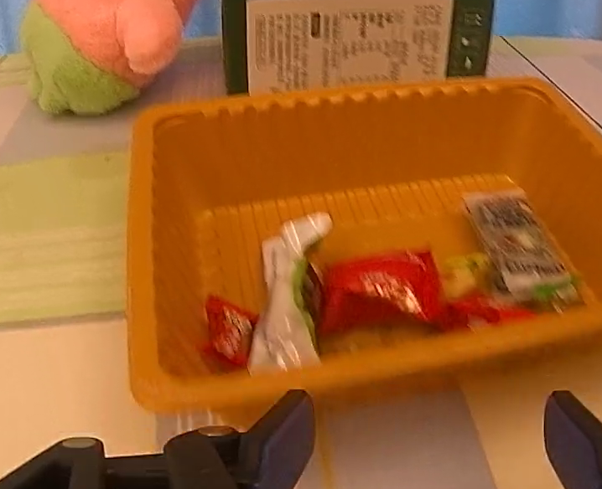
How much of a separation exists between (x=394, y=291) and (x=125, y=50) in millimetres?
308

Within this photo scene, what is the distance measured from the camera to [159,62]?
451 mm

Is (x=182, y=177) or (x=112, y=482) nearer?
(x=112, y=482)

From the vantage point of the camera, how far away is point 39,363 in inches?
12.15

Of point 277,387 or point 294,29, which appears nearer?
point 277,387

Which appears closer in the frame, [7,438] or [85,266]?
[7,438]

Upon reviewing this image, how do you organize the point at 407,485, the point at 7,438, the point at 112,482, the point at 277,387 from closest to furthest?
the point at 112,482, the point at 277,387, the point at 407,485, the point at 7,438

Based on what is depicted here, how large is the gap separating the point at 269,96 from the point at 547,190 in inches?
7.33

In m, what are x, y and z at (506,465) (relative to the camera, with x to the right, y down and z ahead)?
(0.088, 0.099, 0.255)

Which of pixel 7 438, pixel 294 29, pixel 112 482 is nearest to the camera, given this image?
pixel 112 482

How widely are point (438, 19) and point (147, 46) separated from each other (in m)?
0.217

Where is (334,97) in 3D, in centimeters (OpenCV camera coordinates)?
(1.9, -9.0, 37.5)

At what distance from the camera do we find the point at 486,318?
29.4 cm

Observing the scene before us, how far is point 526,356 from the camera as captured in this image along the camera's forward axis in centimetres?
27.9

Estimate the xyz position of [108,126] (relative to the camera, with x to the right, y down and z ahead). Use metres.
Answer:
(-0.163, -0.096, 0.499)

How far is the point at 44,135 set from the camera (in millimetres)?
494

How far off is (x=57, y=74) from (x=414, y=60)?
288 mm

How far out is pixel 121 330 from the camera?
1.072 feet

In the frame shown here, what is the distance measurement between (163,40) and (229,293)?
0.710 feet

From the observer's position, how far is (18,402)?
0.288 m

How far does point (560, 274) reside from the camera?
31.9 centimetres

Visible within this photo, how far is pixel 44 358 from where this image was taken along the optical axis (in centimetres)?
31.1

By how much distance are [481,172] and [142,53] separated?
0.866 feet
